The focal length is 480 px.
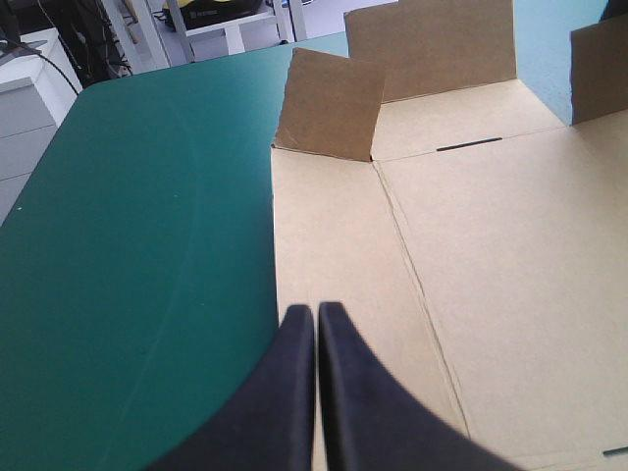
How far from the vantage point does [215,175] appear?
49.4cm

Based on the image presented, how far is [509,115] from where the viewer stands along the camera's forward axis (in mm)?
487

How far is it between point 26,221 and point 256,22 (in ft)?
9.297

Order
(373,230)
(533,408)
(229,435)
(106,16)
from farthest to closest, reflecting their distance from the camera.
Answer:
(106,16) → (373,230) → (533,408) → (229,435)

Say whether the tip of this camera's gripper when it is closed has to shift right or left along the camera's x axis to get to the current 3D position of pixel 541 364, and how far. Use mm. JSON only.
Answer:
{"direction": "right", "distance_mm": 131}

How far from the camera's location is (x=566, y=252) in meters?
0.341

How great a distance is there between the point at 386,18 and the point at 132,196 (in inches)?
12.32

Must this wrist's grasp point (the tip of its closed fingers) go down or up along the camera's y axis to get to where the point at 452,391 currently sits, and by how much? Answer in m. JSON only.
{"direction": "down", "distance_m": 0.071}

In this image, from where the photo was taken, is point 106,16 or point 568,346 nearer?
point 568,346

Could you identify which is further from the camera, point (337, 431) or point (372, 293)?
point (372, 293)

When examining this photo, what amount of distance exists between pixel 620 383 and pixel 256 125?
0.421 m

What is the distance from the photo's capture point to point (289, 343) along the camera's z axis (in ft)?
0.310

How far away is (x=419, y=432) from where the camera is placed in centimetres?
6.6

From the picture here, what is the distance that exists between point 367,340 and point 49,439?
0.671 feet

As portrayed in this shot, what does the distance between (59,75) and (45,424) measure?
1626 millimetres

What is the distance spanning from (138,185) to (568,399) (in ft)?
1.363

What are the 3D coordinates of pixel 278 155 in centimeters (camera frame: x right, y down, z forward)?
(-2.9, -5.0, 43.3)

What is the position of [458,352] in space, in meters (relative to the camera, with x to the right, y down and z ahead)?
(0.090, 0.086, 0.295)

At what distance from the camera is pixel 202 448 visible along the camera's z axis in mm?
63

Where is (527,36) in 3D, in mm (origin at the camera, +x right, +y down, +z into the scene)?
(272, -219, 615)

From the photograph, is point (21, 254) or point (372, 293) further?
point (21, 254)

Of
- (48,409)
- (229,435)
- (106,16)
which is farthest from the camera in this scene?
(106,16)

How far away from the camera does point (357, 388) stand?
0.079m

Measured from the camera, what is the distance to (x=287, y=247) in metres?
0.357

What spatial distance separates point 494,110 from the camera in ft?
1.633

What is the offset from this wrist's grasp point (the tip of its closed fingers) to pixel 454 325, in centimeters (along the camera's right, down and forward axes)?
(9.0, 4.1, 18.9)

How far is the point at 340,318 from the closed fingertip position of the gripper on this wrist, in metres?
0.016
